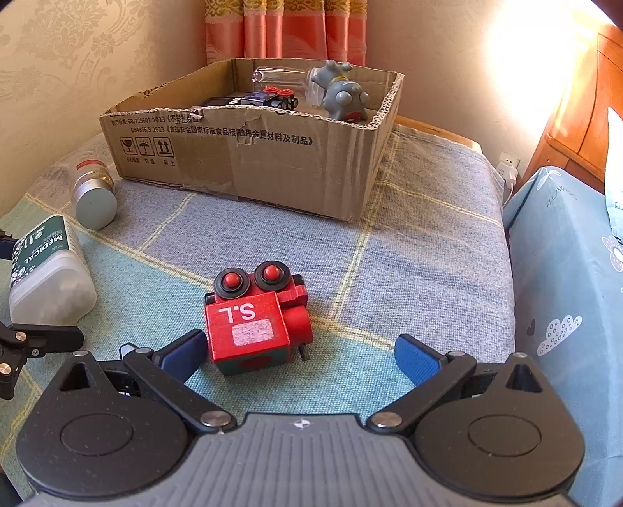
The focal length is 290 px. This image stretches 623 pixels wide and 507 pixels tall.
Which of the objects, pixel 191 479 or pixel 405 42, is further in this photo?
pixel 405 42

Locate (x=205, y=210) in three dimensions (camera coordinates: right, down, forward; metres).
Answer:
(-0.078, -0.046, 0.219)

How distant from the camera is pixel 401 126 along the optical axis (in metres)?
0.34

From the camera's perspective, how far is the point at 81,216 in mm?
184

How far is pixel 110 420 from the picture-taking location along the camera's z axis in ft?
0.15

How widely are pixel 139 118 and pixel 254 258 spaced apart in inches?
6.03

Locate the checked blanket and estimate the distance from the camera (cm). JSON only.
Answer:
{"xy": [428, 242], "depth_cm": 20.4}

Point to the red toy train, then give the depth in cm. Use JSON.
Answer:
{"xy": [257, 320], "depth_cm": 13.0}

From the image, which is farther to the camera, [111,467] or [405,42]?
[405,42]

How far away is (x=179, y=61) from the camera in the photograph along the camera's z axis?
44.3 cm

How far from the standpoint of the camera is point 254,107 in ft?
0.52

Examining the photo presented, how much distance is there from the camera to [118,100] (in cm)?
36.5

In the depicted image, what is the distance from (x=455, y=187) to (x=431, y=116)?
834mm

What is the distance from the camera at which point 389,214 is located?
22.1 cm

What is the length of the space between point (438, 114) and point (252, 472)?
3.684 ft

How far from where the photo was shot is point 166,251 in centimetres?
19.2

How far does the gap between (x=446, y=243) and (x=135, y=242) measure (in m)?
0.24

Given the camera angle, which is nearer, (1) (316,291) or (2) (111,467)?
(2) (111,467)

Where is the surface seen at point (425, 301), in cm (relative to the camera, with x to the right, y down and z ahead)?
(7.7, 2.1, 17.1)
